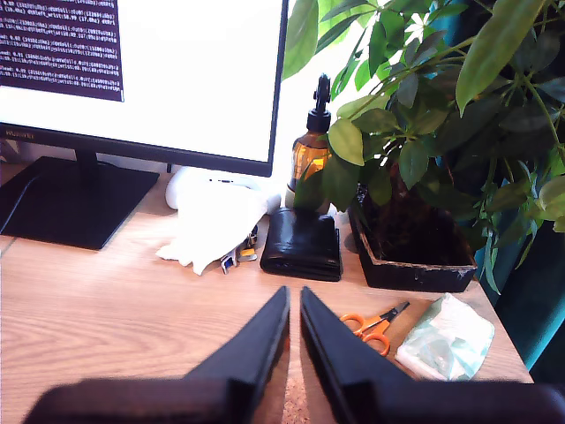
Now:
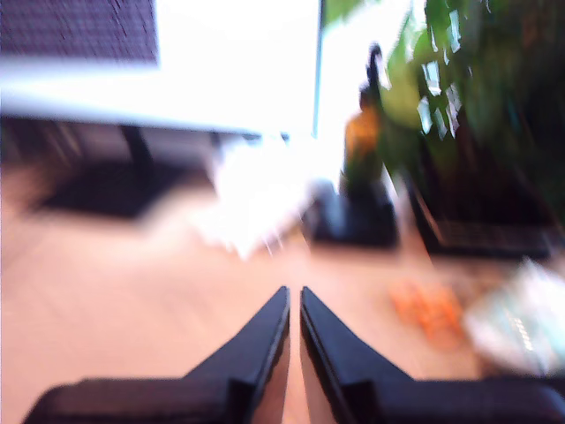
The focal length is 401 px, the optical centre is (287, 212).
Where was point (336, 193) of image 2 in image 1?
[284, 207]
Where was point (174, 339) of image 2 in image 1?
[141, 361]
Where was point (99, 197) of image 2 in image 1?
[47, 211]
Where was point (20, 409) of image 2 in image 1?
out of view
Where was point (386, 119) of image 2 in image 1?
[333, 154]
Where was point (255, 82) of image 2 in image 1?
[214, 115]
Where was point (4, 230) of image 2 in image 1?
out of view
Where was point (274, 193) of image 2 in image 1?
[230, 212]
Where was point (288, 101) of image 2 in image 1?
[245, 134]
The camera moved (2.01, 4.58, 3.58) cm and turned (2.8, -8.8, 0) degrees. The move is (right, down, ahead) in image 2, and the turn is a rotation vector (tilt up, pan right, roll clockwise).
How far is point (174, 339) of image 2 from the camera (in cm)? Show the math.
Match in image 1: (141, 361)
Lens distortion: small
Without the rotation = (141, 361) rotated by (-2.8, 8.8, 0) degrees = (205, 377)
Shift in y = 377 - 339 = 38 px
Pixels from centre = 377 - 212 = 165 px
Depth = (focal length * move down - pixels from centre * move ahead) / shift = (401 * 4.58 - 165 * 3.58) / 38 = (1836.58 - 590.7) / 38 = 1245.88 / 38 = 32.8 cm
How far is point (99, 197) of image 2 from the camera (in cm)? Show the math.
Match in image 1: (47, 211)
Lens distortion: small
Without the rotation = (47, 211) rotated by (-2.8, 8.8, 0) degrees = (124, 230)
Shift in y = 230 - 197 = 33 px
Pixels from centre = 230 - 212 = 18 px
Depth = (focal length * move down - pixels from centre * move ahead) / shift = (401 * 4.58 - 18 * 3.58) / 33 = (1836.58 - 64.44) / 33 = 1772.14 / 33 = 53.7 cm
